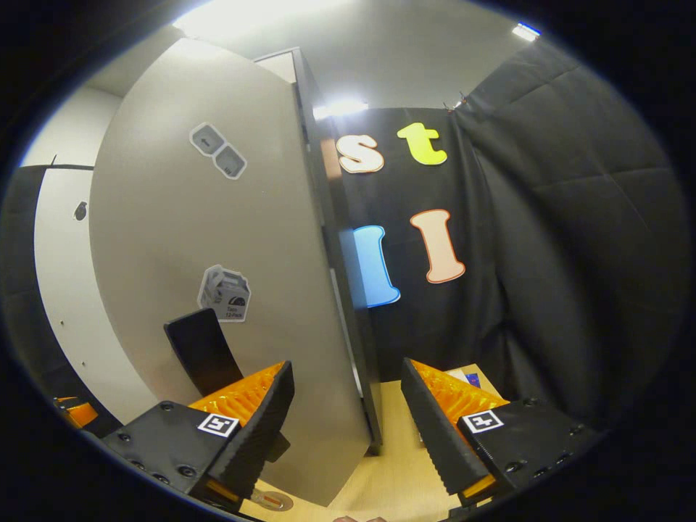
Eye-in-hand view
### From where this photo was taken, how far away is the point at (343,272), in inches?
approximately 11.6 in

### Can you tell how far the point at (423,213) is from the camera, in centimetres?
approximately 87.7 cm

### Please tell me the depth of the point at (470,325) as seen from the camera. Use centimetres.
approximately 85.3 cm

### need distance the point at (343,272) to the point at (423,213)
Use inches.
approximately 27.6 in

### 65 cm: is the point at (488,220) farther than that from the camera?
yes

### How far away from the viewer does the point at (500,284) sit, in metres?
approximately 0.805 m

